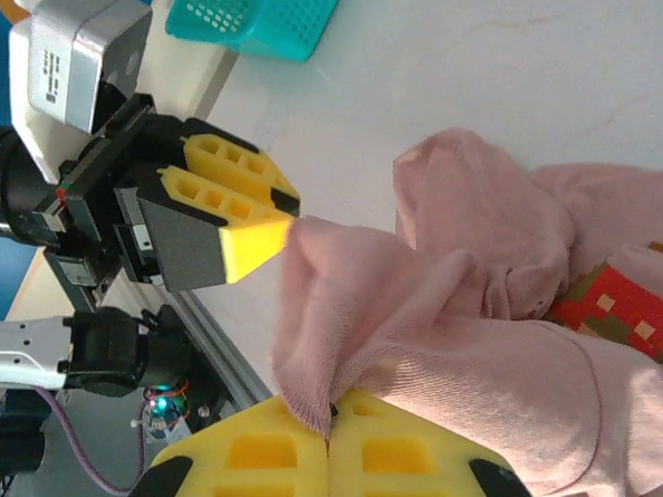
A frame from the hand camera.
The surface at (625, 214) — depth, in centimeters? Number only.
Answer:
25.1
Say the depth of the surface at (555, 86). Answer in centimeters. Number only.
Answer:
34.0
Work out how far the surface at (144, 19) is from the camera's viewpoint. Answer in centimeters. Number only.
Answer:
16.4
What is the distance between the camera and the surface at (326, 166), in centimeters? Number only.
Answer:
48.3
How far apart are the surface at (326, 166) and the surface at (625, 214) in real space, point to point, in centimeters? Number only.
Answer:
29.9
which is nearer, the surface at (22, 57) or the surface at (310, 469)
Answer:
surface at (310, 469)
Camera distance of the surface at (18, 265), in centimeters? Number only.
Answer:
66.9
